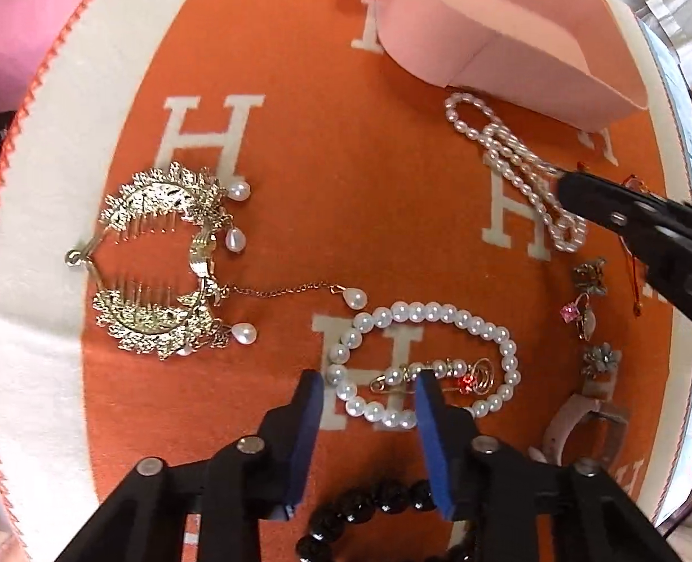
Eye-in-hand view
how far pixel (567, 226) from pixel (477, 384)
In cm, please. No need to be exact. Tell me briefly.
Roughly 10 cm in a straight line.

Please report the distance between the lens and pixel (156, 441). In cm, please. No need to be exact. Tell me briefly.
Depth: 12 cm.

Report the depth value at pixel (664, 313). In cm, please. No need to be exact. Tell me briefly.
Its depth is about 19 cm.

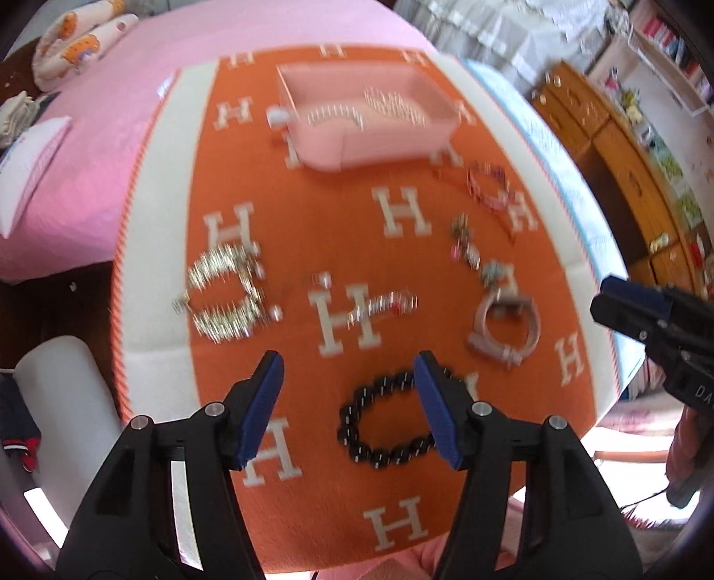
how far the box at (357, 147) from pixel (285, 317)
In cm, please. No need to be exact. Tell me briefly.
Roughly 16 cm in a straight line.

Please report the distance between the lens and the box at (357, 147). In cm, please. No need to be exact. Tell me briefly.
Depth: 23 cm.

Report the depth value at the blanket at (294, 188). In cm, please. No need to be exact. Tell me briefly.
Its depth is about 24 cm.

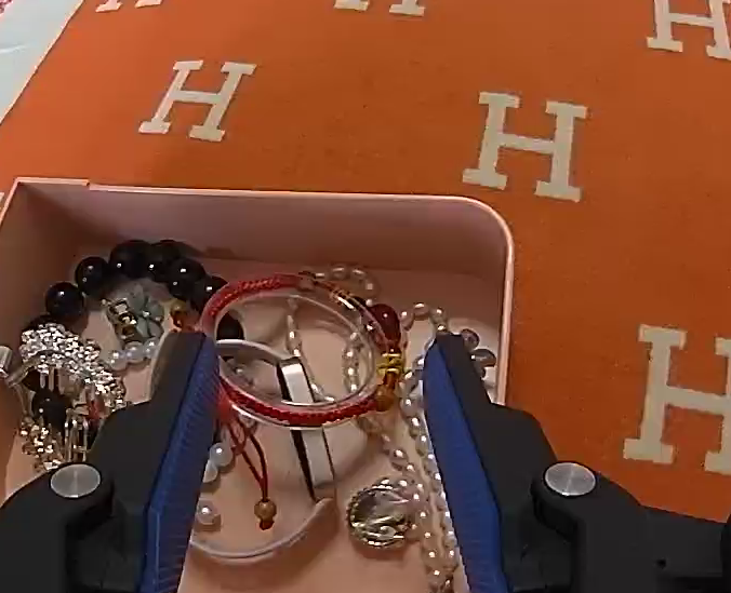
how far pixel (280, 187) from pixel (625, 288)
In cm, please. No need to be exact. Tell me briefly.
Roughly 14 cm in a straight line.

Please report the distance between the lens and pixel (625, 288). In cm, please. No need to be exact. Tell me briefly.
Depth: 22 cm.

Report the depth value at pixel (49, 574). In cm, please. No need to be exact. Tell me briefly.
Its depth is about 6 cm.

